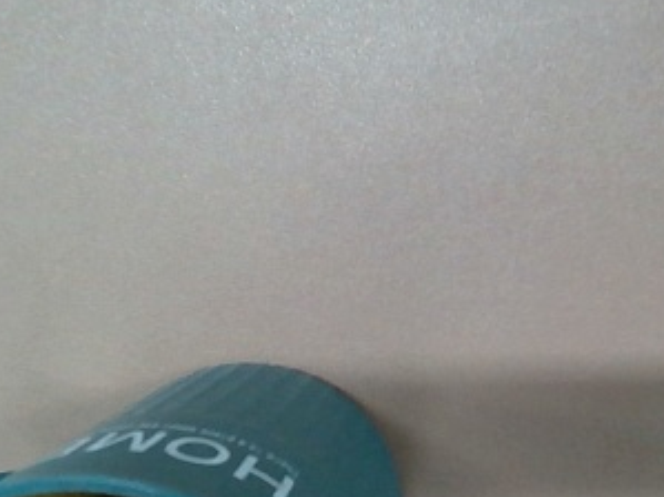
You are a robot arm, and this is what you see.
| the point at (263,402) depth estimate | 18.1 cm |
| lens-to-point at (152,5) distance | 22.1 cm |
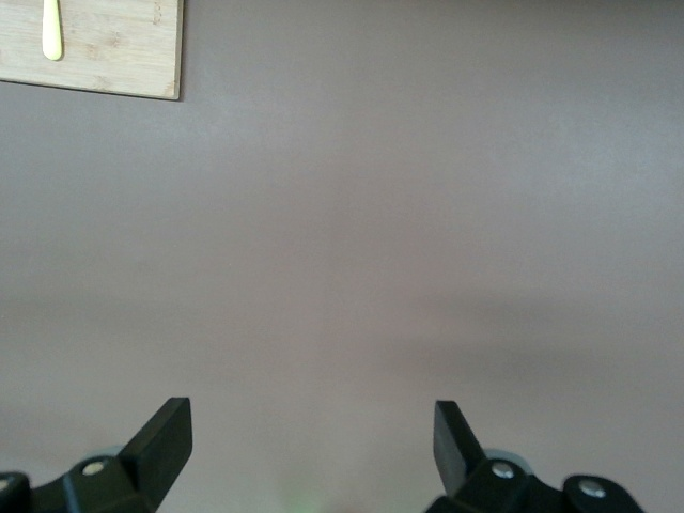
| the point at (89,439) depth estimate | 66.2 cm |
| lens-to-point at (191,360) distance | 63.3 cm |
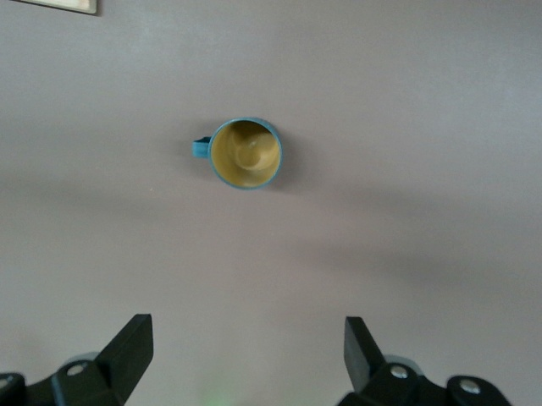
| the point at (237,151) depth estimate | 46.3 cm |
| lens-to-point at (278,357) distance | 56.3 cm |
